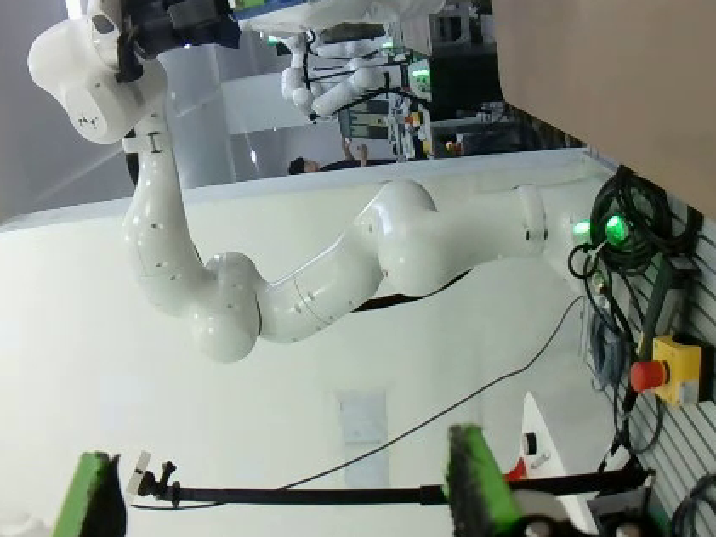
Operator: Is pixel (147, 328) less than 3.4 m out from the lens?
Robot: Yes.
Operator: Looking at this photo, what's the depth of pixel (68, 330) in metres? Number only.
Robot: 2.00
Operator: I'd like the distance from the camera to pixel (417, 376). Answer in metres. Number only.
Robot: 2.16
Operator: From where this photo was taken, how far away is pixel (590, 46) in metres? Number only.
Robot: 0.63
Operator: which is deeper pixel (395, 75) or pixel (65, 485)
Robot: pixel (395, 75)
Operator: How far away from the viewer does pixel (45, 395) sit in metres? Number only.
Robot: 2.08
Operator: how far apart pixel (147, 328) and pixel (45, 395)
Answer in metres. Number only.
Robot: 0.54
